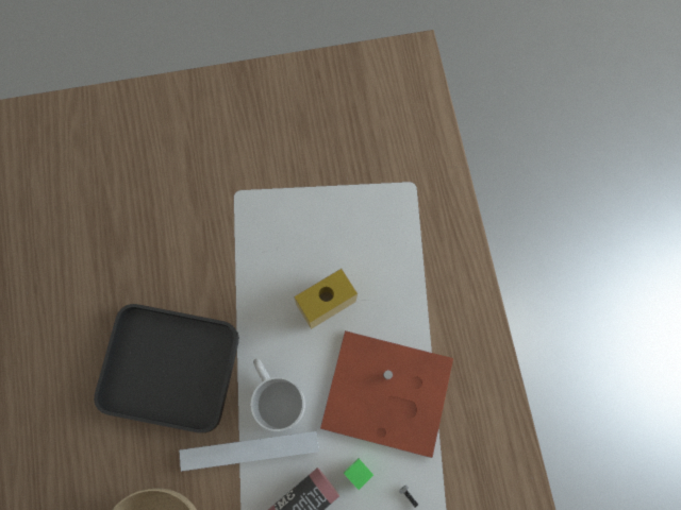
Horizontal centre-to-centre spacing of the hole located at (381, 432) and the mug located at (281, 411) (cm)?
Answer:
~15.2 centimetres.
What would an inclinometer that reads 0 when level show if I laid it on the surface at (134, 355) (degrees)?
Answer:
~0 deg.
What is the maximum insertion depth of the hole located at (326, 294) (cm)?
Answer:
~4.1 centimetres.
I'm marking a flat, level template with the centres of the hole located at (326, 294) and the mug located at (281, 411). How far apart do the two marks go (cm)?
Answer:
~16.7 centimetres.
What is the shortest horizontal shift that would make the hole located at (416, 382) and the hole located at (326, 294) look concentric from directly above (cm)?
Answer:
~18.1 centimetres.
